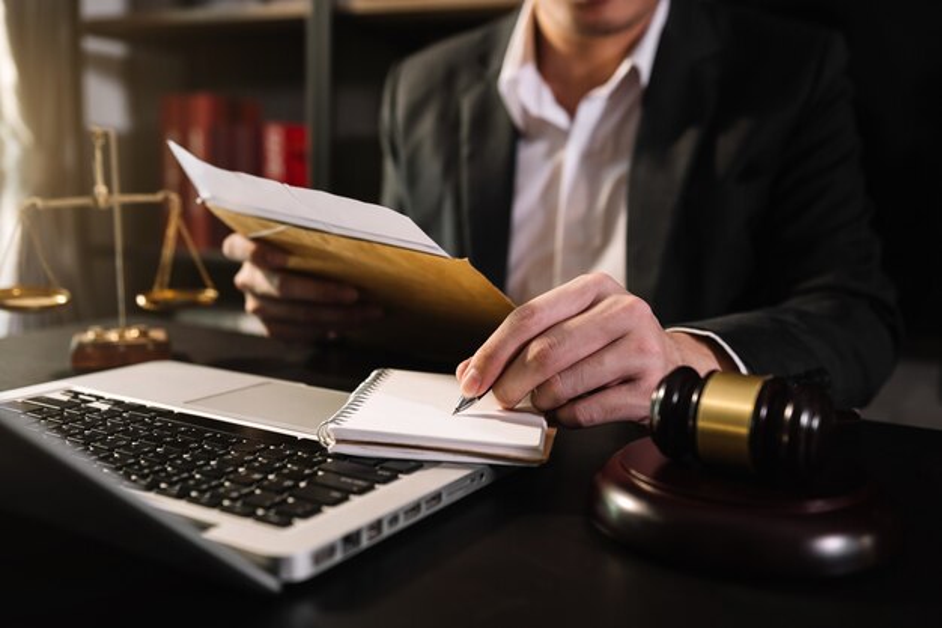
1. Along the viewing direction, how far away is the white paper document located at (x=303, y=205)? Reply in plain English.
The estimated depth of the white paper document located at (x=303, y=205) from the camera is 89.8 cm.
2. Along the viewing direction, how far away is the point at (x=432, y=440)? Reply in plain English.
The estimated depth of the point at (x=432, y=440) from the camera is 78.8 cm.
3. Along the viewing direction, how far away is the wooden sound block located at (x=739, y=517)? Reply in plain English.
The estimated depth of the wooden sound block located at (x=739, y=517) from the camera is 69.1 cm.
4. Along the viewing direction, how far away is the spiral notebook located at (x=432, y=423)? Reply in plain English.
The estimated depth of the spiral notebook located at (x=432, y=423) from the camera is 81.7 cm.
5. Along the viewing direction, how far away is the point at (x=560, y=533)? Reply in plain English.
The estimated depth of the point at (x=560, y=533) from the camera is 73.6 cm.
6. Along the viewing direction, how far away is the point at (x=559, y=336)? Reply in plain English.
The estimated depth of the point at (x=559, y=336) from the camera is 86.6 cm.
